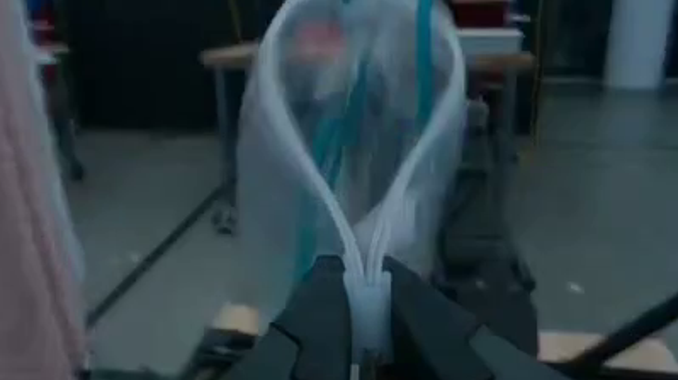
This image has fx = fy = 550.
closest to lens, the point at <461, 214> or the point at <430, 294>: The point at <430, 294>.
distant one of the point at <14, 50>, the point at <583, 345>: The point at <14, 50>.
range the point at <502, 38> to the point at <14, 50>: 2.03m.
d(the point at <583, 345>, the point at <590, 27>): 5.59m.
